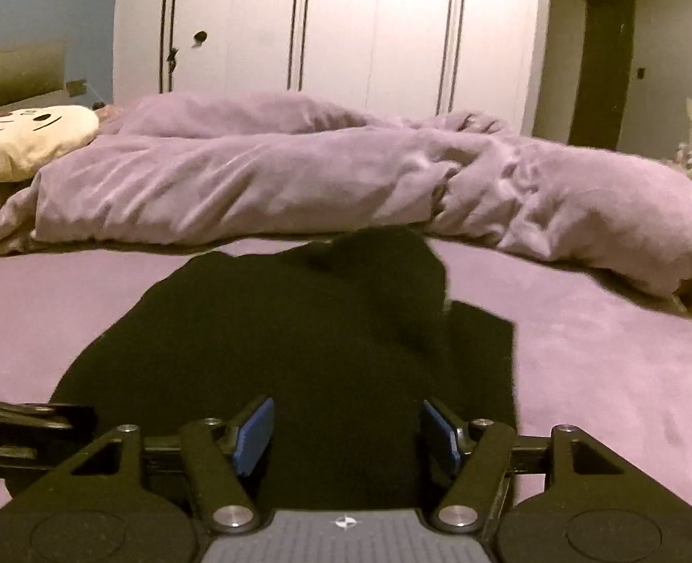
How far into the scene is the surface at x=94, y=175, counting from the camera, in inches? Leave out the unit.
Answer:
18.8
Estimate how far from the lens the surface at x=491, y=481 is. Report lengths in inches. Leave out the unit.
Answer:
2.5
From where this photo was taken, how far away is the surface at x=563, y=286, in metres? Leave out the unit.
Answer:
0.431
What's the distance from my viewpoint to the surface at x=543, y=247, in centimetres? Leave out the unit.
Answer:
48.4
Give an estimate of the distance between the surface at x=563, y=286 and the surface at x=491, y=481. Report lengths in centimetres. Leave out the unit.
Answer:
44.4
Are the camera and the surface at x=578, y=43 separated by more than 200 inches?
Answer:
no
